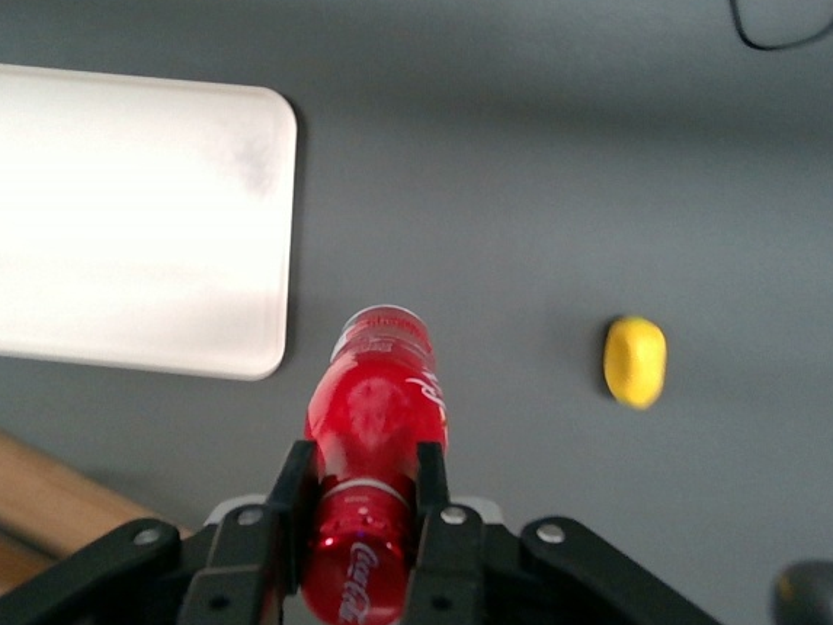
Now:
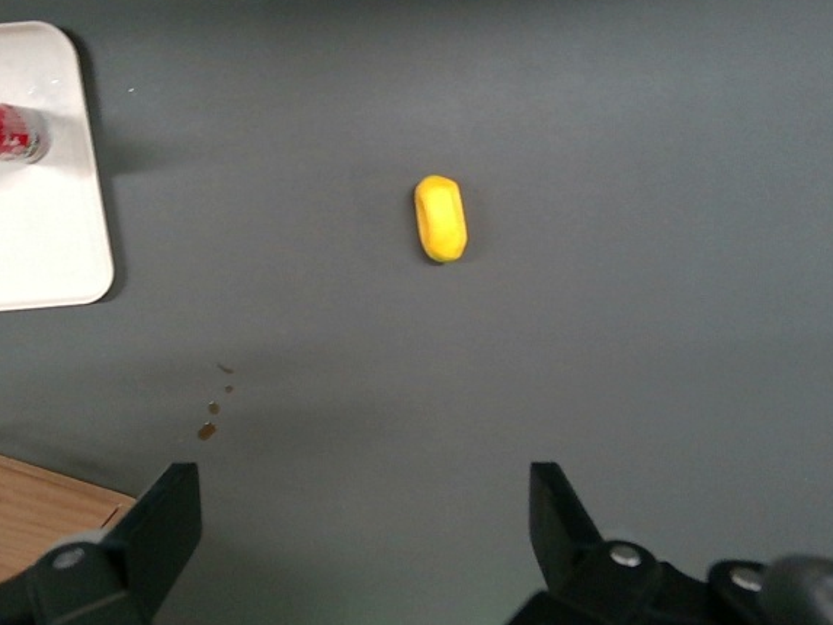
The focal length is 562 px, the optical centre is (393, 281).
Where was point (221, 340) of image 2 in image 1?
hidden
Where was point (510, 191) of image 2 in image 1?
[705, 341]
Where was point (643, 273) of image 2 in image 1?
[817, 444]
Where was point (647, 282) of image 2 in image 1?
[819, 453]
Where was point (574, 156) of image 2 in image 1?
[779, 318]
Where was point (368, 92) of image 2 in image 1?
[586, 218]
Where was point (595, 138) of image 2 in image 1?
[804, 304]
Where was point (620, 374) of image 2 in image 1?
[767, 535]
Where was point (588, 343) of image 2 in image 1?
[743, 501]
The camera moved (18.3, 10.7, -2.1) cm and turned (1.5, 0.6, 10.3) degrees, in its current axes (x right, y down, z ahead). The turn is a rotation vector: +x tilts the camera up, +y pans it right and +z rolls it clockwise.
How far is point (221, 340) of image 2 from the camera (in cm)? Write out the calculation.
Same point in image 1: hidden, so can't triangulate
Estimated depth ≈ 57.7 cm
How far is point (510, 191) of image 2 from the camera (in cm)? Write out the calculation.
Same point in image 1: (705, 341)
Lens distortion: small
With the camera's turn undone = (705, 341) rotated by (-1.5, -0.6, -10.3) degrees = (705, 299)
Parallax in x = 705 − 510 = 195 px
Pixels from centre = 705 − 393 = 312 px
Depth = (focal length × move right − pixels from centre × move ahead) / parallax = (562 × 18.3 − 312 × (-2.1)) / 195 = (10284.6 − (-655.2)) / 195 = 10939.8 / 195 = 56.1 cm
